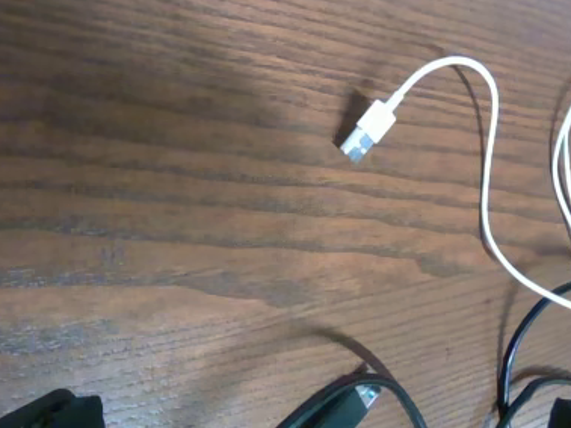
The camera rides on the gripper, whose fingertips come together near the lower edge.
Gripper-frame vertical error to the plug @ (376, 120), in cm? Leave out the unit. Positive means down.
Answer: -2.8
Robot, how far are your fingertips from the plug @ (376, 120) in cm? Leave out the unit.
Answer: 14.7
